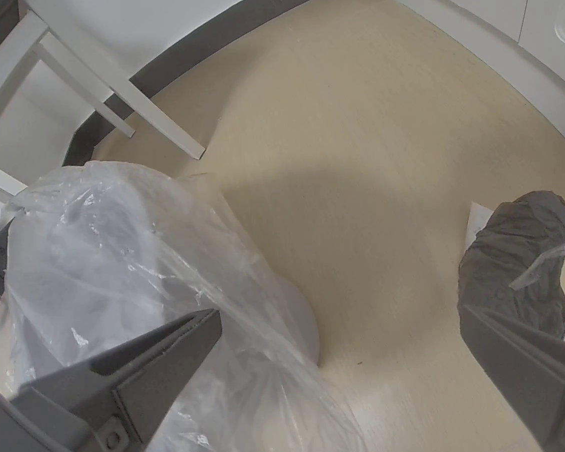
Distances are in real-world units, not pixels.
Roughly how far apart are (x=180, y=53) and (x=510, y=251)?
0.874 meters

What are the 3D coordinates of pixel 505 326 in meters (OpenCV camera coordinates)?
(0.068, 0.035, 0.062)

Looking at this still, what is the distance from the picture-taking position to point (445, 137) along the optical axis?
0.298 metres

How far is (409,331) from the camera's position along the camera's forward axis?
0.851ft

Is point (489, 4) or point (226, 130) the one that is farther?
point (226, 130)

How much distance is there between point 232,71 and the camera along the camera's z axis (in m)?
0.590

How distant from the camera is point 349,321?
295 mm

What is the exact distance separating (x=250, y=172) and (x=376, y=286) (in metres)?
0.274

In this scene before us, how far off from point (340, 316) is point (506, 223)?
0.216 m

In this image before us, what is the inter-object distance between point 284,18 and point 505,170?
2.259 ft

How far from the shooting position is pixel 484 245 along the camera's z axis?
14.8cm

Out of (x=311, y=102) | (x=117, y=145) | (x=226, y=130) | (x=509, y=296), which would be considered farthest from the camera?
(x=117, y=145)

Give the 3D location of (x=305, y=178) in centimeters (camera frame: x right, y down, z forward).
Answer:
(3.4, -7.1, 38.4)

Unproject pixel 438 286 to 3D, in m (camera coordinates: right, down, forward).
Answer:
(0.171, 0.074, 0.257)

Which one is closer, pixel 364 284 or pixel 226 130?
pixel 364 284

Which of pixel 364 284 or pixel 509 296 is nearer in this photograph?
pixel 509 296

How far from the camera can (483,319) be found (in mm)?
71

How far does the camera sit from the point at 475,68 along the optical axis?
300 mm

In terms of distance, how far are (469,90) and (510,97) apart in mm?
67

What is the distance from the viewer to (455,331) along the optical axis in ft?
0.773

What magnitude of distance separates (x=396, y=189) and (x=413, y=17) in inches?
16.62

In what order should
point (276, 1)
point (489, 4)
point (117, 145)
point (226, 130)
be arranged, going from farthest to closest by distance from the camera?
1. point (117, 145)
2. point (276, 1)
3. point (226, 130)
4. point (489, 4)

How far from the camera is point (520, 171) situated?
0.237 metres
